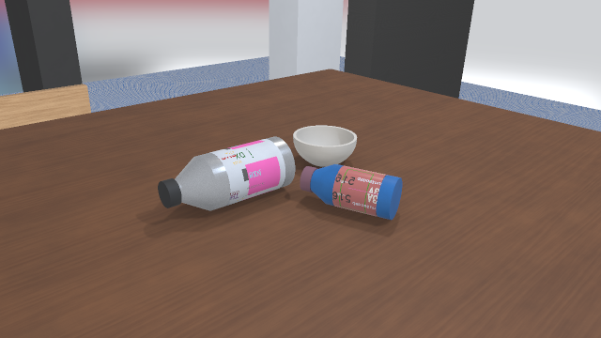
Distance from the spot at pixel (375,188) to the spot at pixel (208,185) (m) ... 0.180 metres
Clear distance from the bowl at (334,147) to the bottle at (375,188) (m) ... 0.059 metres
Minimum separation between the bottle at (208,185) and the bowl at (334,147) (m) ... 0.056 metres
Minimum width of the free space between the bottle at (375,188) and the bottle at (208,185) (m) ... 0.014 metres
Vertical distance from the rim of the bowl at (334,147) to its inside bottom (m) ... 0.036 metres
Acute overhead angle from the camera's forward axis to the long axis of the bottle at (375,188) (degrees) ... 64 deg
